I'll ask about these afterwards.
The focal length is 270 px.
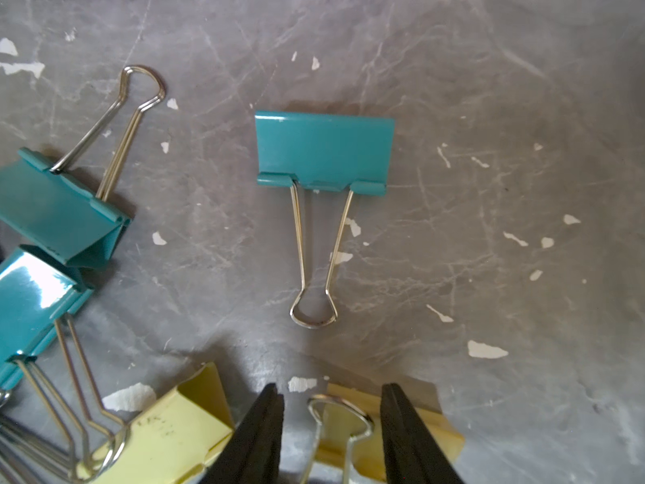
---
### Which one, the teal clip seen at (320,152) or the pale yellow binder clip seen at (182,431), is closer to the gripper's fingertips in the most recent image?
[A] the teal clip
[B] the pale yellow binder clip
[B] the pale yellow binder clip

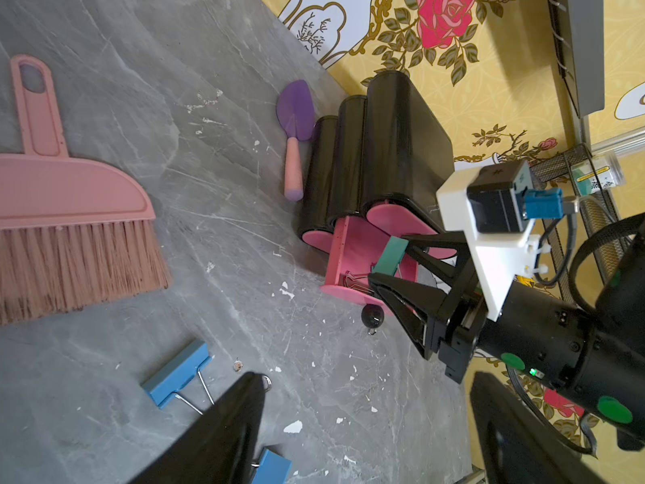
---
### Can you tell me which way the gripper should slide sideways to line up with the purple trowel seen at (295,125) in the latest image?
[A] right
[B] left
[B] left

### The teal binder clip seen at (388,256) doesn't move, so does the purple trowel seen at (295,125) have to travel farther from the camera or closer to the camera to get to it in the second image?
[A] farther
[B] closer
[B] closer

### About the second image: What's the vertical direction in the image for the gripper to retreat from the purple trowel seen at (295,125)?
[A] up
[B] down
[B] down

